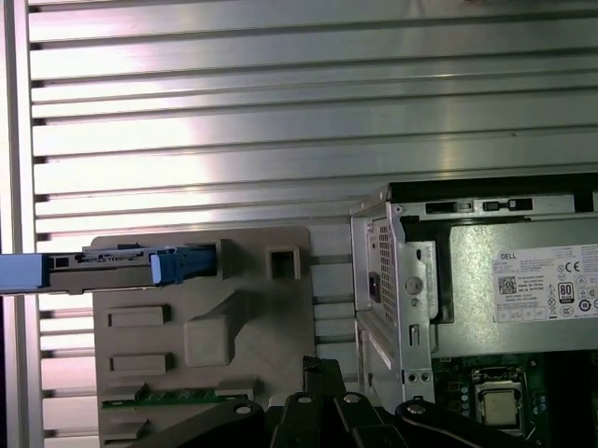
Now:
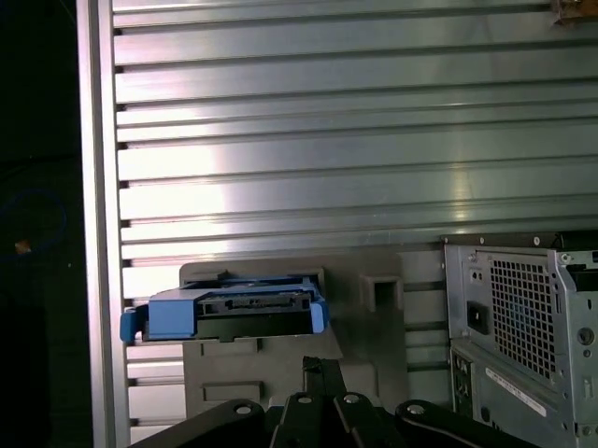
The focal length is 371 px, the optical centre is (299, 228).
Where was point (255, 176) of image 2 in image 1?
[167, 151]
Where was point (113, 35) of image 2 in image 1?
[28, 12]
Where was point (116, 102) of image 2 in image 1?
[31, 78]
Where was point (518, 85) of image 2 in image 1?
[428, 60]
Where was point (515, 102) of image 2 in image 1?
[425, 77]
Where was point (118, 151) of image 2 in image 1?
[33, 127]
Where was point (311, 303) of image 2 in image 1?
[152, 255]
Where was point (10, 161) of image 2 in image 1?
out of view
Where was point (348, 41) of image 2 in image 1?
[259, 18]
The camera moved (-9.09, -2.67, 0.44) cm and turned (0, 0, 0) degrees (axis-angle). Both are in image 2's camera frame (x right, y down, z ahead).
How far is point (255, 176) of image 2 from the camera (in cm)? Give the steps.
Same point in image 1: (167, 151)
Lens distortion: small
Corrected for the turn = (167, 151) rotated by (0, 0, 0) degrees = (167, 151)
Parallax in x = 167 - 255 = -88 px
Pixels from centre = 167 - 299 = -132 px
Depth = (focal length · move right - pixels from centre · move ahead) / parallax = (371 · (-9.09) - (-132) · 0.44) / (-88) = (-3372.39 - (-58.08)) / (-88) = -3314.31 / (-88) = 37.7 cm
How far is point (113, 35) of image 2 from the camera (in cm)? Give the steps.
Same point in image 1: (28, 12)
Lens distortion: small
Corrected for the turn = (28, 12) rotated by (0, 0, 0) degrees = (28, 12)
Parallax in x = 28 - 113 = -85 px
Pixels from centre = 28 - 299 = -271 px
Depth = (focal length · move right - pixels from centre · move ahead) / parallax = (371 · (-9.09) - (-271) · 0.44) / (-85) = (-3372.39 - (-119.24)) / (-85) = -3253.15 / (-85) = 38.3 cm
